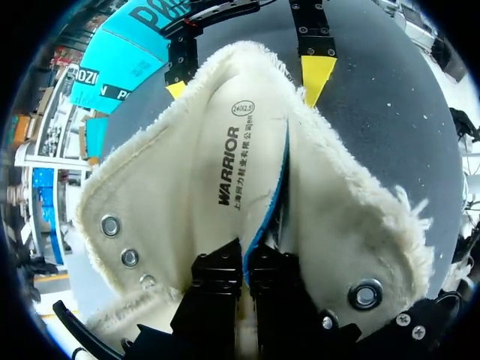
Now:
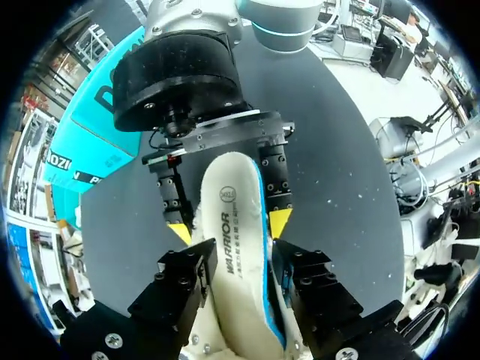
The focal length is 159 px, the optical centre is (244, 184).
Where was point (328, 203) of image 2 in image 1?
[388, 106]
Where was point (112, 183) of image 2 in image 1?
[138, 91]
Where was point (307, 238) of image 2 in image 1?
[361, 140]
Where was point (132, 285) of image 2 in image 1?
hidden
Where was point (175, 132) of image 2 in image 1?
moved
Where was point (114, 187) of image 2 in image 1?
[139, 94]
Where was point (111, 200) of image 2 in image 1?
[133, 107]
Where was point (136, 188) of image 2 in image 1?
[159, 87]
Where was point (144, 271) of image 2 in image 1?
hidden
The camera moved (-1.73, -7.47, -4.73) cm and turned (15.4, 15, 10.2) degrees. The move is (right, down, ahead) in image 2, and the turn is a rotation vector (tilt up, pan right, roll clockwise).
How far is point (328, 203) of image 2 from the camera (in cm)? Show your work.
Same point in image 1: (388, 106)
Lens distortion: too large to triangulate
Depth ≈ 16.2 cm
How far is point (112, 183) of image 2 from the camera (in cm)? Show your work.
Same point in image 1: (138, 91)
Lens distortion: too large to triangulate
Depth ≈ 22.6 cm
